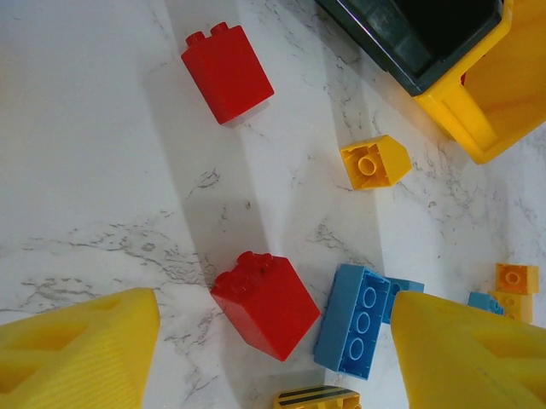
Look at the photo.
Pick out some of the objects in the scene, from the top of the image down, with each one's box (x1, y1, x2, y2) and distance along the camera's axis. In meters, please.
- red toy brick: [182, 22, 274, 124], 0.162 m
- yellow toy brick: [340, 135, 411, 190], 0.215 m
- red toy brick: [212, 251, 320, 361], 0.151 m
- yellow toy brick: [497, 263, 539, 295], 0.374 m
- blue toy brick: [315, 264, 390, 379], 0.206 m
- yellow toy brick: [490, 291, 533, 324], 0.354 m
- blue toy brick: [468, 292, 504, 315], 0.335 m

